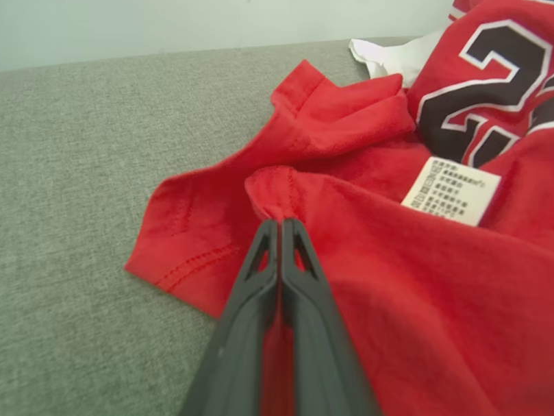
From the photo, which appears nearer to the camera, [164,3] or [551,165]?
[551,165]

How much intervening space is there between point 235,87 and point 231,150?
0.238 feet

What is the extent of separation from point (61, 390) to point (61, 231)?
0.193 feet

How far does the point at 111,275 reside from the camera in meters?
0.12

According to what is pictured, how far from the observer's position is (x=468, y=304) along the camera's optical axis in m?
0.10

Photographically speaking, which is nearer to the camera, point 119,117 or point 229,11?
point 119,117

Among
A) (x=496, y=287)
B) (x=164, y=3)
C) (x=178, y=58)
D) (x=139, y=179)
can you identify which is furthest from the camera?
(x=164, y=3)

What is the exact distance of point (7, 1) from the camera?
0.30 meters

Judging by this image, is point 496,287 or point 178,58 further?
point 178,58

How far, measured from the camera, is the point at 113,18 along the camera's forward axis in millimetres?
349

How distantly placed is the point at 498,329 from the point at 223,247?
0.09m

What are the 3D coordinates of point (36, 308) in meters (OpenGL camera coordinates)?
(-0.080, -0.033, -0.109)

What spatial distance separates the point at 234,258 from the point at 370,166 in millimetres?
72

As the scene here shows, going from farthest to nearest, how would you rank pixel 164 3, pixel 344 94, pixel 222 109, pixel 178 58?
1. pixel 164 3
2. pixel 178 58
3. pixel 222 109
4. pixel 344 94

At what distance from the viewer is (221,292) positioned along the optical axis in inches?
4.59

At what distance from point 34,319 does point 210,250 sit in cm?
6.0

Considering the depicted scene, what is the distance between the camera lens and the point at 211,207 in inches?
5.17

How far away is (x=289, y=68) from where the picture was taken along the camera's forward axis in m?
0.26

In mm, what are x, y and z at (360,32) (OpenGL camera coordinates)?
(130, 274, -510)

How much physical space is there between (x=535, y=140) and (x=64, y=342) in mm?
171

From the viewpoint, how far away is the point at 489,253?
0.10 m

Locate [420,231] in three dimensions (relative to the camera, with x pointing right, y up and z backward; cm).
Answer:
(4.5, -0.7, -10.5)

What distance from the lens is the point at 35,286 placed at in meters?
0.11
